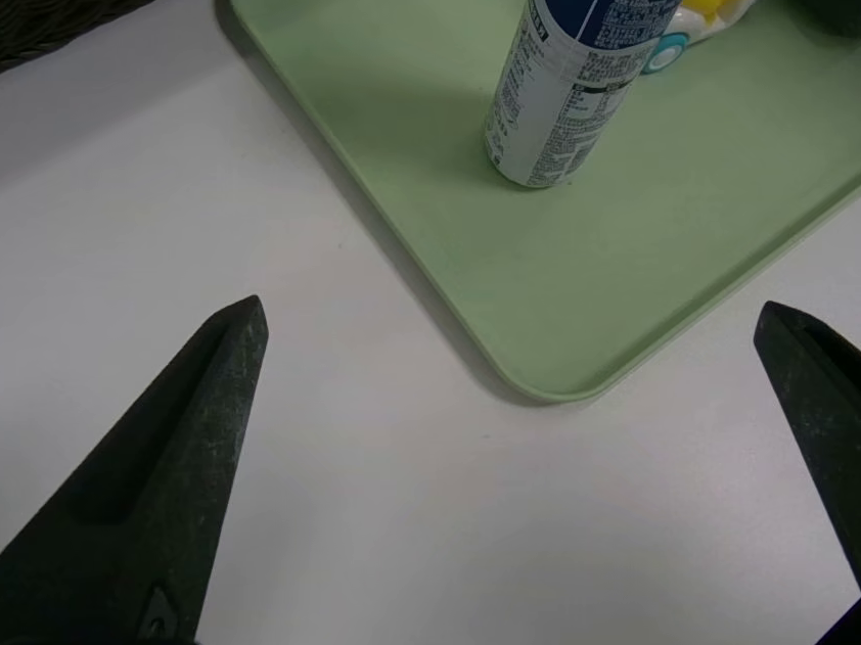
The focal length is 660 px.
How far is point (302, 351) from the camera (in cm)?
27.8
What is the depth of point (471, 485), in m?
0.274
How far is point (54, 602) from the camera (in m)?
0.065
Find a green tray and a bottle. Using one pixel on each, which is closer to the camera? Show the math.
Green tray: at (578, 270), depth ≈ 30.6 cm
Bottle: at (596, 16), depth ≈ 20.6 cm
Compare the depths: 20.6 < 30.6
Answer: bottle
